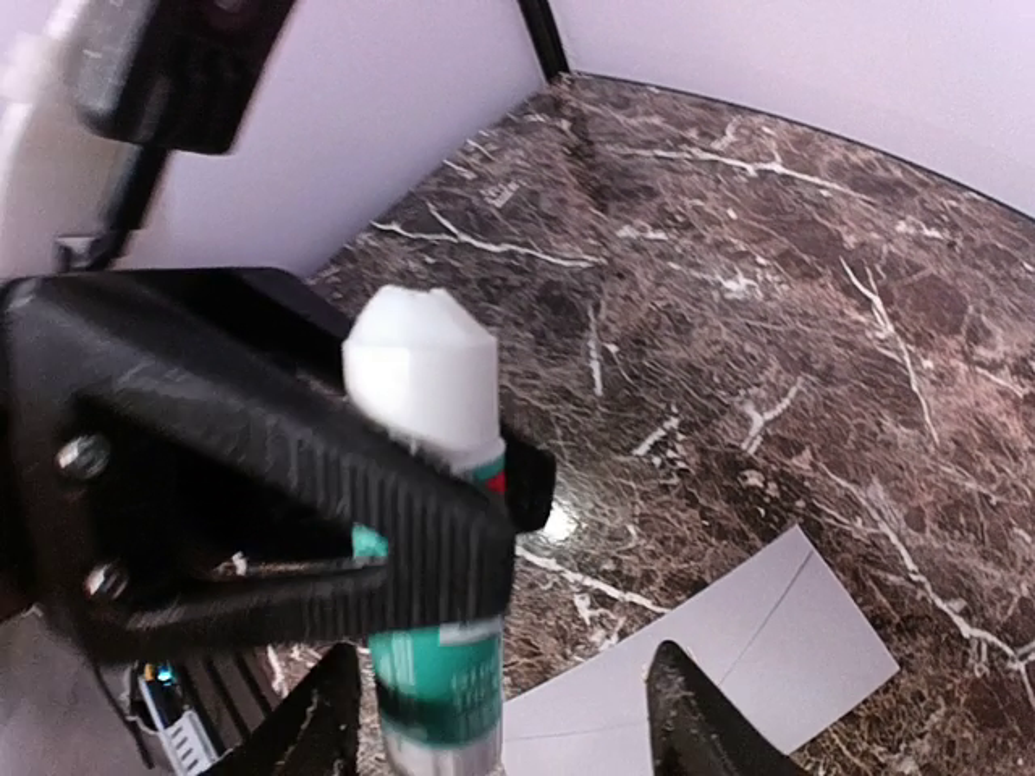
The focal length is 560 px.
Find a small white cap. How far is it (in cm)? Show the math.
Position in the image: (422, 375)
Edges: (354, 325), (497, 407)
Apparent size = sqrt((497 - 354)^2 + (407 - 325)^2) = 165 px
Physical size ≈ 2.2 cm
Depth = focal length * physical size / apparent size = 560 * 2.2 / 165 = 7.5 cm
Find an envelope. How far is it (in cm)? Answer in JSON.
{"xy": [778, 634], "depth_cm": 26.2}
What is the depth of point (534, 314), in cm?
44.9
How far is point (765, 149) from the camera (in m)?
0.473
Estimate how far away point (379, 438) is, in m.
0.067
